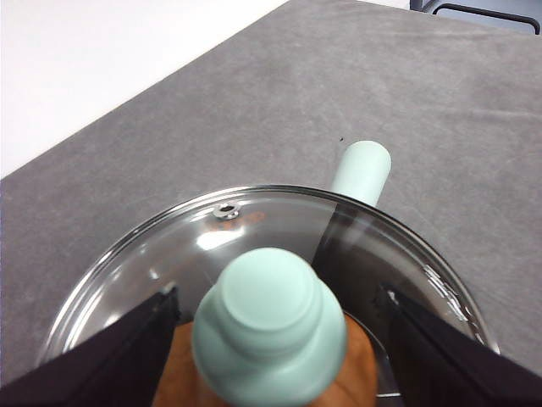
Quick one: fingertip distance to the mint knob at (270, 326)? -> 19 mm
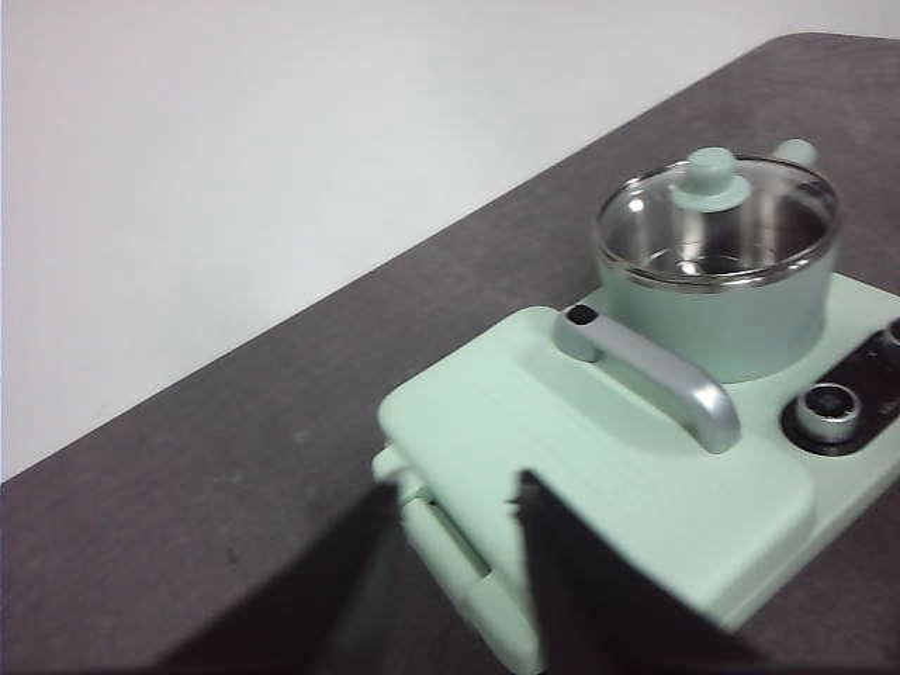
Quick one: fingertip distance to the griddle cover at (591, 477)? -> 261 mm
